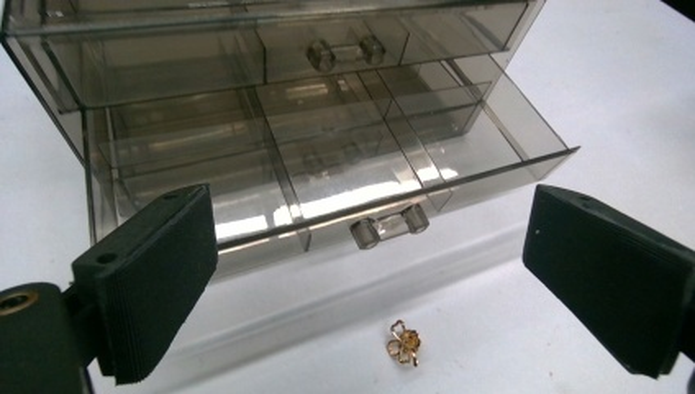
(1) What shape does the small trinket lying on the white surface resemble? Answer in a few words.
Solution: A flower
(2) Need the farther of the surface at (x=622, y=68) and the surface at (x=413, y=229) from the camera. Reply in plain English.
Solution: The surface at (x=622, y=68) is the farther one.
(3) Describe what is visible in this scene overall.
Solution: A see-through, smoky-tinted plastic drawer unit stands on a white surface with one divided drawer pulled open. A small gold-coloured trinket lies on the surface in front of it. The two black jaws of a gripper reach in from the left and right sides.
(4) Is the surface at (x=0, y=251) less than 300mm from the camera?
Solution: Yep.
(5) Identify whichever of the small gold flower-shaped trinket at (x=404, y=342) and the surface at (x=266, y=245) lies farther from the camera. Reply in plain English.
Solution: the small gold flower-shaped trinket at (x=404, y=342)
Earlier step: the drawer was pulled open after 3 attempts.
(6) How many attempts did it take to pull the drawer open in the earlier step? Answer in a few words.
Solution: 3 attempts
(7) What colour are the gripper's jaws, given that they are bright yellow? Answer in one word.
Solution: Black
